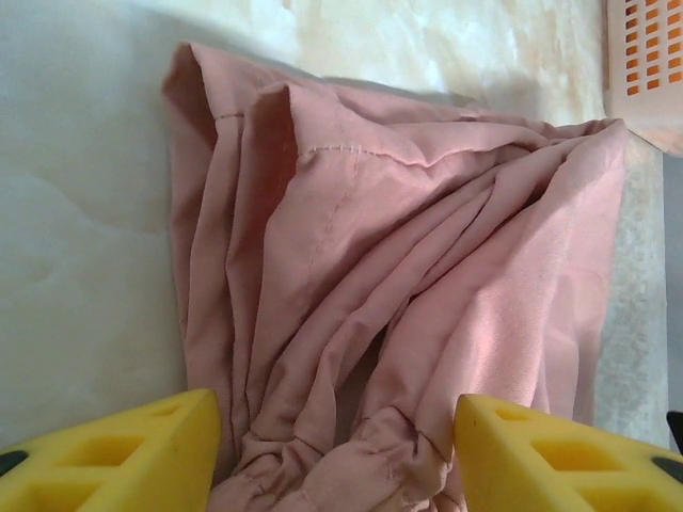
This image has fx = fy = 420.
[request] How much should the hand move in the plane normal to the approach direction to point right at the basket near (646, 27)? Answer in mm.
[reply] 234 to the right; 92 up
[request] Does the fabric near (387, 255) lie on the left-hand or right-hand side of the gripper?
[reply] right
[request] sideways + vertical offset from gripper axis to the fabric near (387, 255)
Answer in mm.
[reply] 14 to the right; 22 up
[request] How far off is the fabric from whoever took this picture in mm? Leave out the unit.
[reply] 115
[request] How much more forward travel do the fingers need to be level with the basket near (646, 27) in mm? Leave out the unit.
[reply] 294
